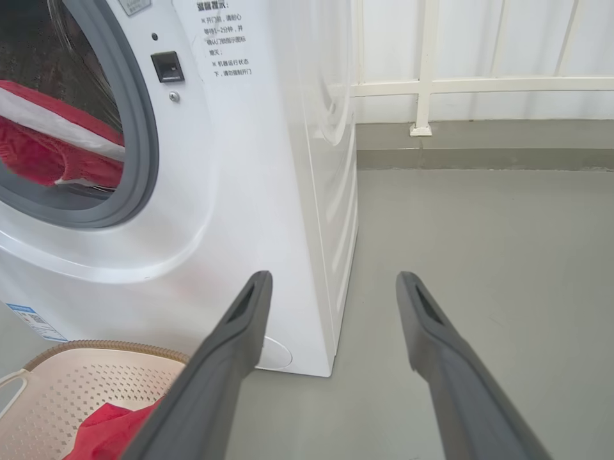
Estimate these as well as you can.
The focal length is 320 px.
Euclidean distance the spot at pixel column 606, row 138 to the spot at pixel column 418, row 80 (m) ... 0.648
closer to camera (the spot at pixel column 606, row 138 vs the spot at pixel column 584, row 338) ... spot at pixel column 584, row 338
the spot at pixel column 246, row 106 depth (from camera) (m) ... 0.257
the spot at pixel column 578, row 316 depth estimate (m) ... 0.553
distance camera to the spot at pixel column 418, row 80 (m) ... 1.094
Euclidean the spot at pixel column 584, row 338–the spot at pixel column 417, row 75 (m) ... 0.953
